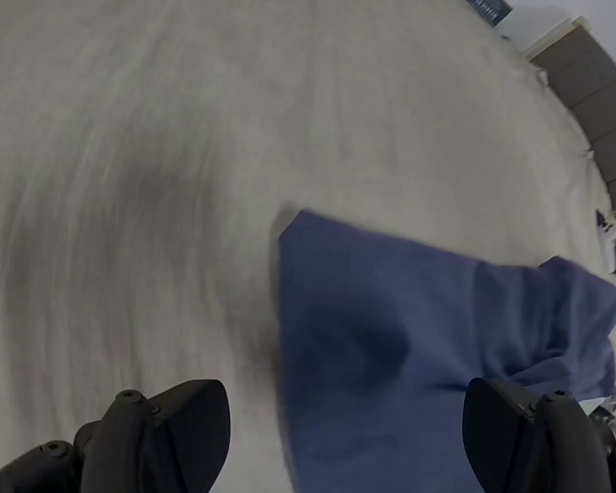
**how far away is the spot at pixel 248,225 from the camera in this shot**
The camera is separated from the spot at pixel 248,225 by 14.3 cm.

**What distance separates the spot at pixel 261,160 from the camera?**
The spot at pixel 261,160 appears at a camera distance of 15.8 cm.

**in the picture how much farther away the spot at pixel 384,303 is than the spot at pixel 229,343**
The difference in camera distance, the spot at pixel 384,303 minus the spot at pixel 229,343, is 3.6 cm.

**How far is the spot at pixel 192,242 from me, looking through this camera?**
The distance between the lens and the spot at pixel 192,242 is 12.8 cm.

